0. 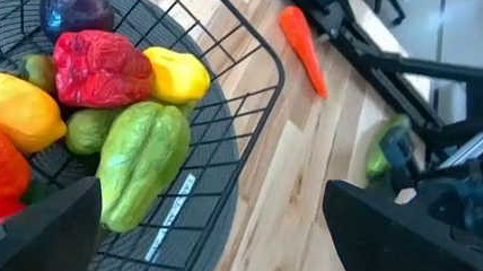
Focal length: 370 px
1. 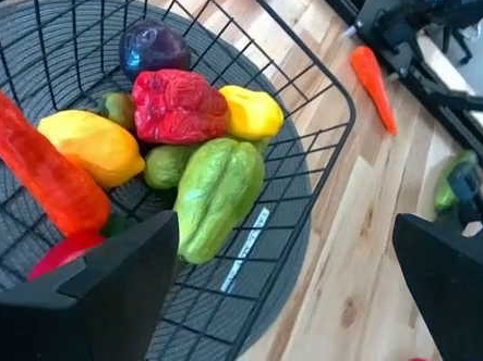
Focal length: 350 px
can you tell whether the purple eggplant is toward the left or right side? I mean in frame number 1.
left
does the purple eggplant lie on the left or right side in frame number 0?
left
